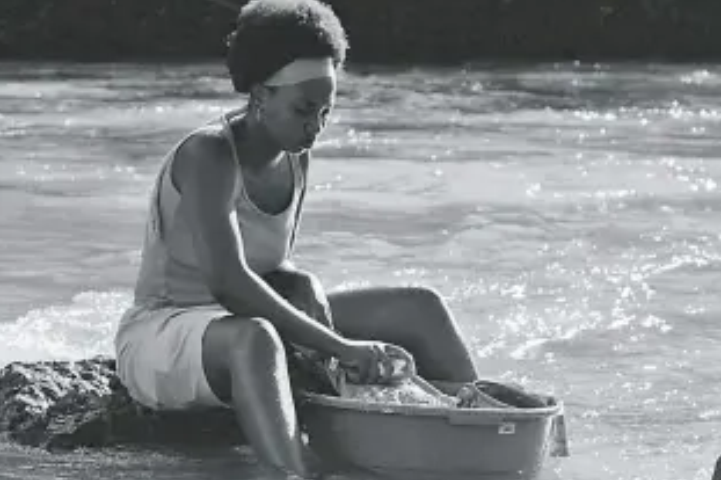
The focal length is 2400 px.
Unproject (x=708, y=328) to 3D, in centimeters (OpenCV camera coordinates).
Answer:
(123, 31, 848)

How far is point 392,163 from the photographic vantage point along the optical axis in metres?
13.3

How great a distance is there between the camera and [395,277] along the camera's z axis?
9561 mm

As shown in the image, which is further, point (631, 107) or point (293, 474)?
point (631, 107)

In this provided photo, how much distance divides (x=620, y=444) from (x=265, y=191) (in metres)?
1.21

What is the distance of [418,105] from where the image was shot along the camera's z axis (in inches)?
661

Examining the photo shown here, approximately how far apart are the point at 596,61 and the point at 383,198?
371 inches

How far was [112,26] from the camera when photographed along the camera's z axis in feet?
69.2

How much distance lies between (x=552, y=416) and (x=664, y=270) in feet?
12.4

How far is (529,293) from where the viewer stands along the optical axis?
923cm

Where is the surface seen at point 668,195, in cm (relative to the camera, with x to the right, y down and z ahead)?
(157, -22, 1219)

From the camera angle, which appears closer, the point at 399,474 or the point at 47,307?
the point at 399,474

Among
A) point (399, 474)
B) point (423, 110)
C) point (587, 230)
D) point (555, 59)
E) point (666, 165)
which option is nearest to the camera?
point (399, 474)

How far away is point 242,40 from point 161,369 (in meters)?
0.90

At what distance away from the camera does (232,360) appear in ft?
20.3

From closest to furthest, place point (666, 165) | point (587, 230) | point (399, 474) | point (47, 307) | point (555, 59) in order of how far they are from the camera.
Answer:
point (399, 474)
point (47, 307)
point (587, 230)
point (666, 165)
point (555, 59)

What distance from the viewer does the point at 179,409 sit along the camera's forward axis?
6.50 m

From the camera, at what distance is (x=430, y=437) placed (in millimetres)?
6053

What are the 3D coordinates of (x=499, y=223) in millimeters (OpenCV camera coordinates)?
(646, -75, 11126)

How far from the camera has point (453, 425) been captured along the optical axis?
602cm

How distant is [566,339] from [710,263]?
6.11ft

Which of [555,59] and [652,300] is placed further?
[555,59]

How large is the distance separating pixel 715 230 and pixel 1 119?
607 cm
